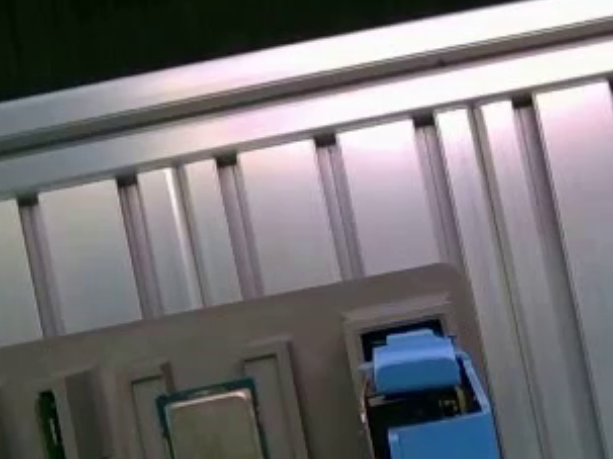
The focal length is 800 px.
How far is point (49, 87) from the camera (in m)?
1.07
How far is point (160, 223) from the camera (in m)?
0.31
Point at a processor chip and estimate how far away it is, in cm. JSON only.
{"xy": [209, 423], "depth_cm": 29.1}
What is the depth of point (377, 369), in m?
0.15
